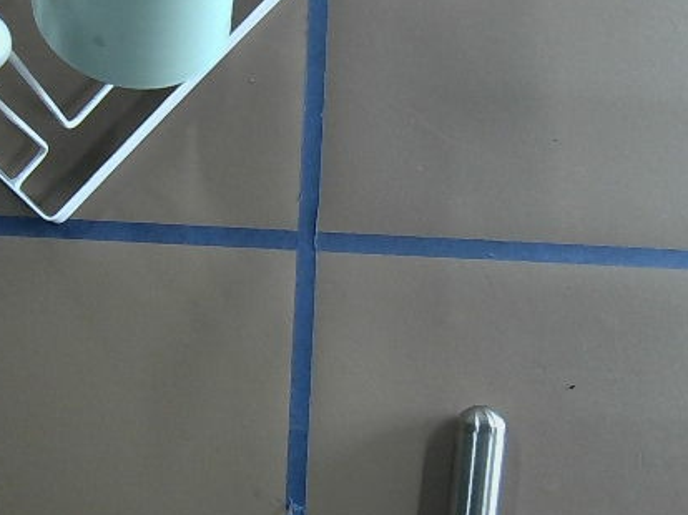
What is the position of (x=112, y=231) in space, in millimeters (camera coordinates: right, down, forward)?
(-113, -13, 373)

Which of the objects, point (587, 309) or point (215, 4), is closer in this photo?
point (215, 4)

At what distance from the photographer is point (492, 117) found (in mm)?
396

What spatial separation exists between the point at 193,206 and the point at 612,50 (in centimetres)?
22.4

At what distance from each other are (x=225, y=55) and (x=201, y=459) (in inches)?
7.81

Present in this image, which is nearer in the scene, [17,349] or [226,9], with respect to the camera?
[226,9]

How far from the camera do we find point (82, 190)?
36.9 centimetres

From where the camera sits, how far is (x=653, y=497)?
0.39 m

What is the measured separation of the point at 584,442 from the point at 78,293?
0.26m

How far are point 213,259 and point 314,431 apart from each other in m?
0.10

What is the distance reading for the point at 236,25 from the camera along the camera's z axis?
38.4 centimetres

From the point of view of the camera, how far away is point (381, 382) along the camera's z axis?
14.96 inches

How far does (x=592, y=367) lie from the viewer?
391 millimetres

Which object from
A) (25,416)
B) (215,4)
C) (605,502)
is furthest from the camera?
(605,502)

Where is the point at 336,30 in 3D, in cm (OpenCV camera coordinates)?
(-0.4, -11.2, 39.1)

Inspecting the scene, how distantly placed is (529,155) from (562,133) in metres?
0.02

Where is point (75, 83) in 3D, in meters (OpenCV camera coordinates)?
(-0.130, -0.084, 0.374)

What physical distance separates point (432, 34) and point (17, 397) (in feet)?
0.89

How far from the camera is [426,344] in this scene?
38.4cm

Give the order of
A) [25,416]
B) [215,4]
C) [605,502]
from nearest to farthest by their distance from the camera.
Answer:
[215,4] < [25,416] < [605,502]

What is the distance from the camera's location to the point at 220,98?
38.3 cm

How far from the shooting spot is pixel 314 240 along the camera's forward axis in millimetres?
382

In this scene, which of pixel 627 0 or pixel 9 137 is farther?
pixel 627 0
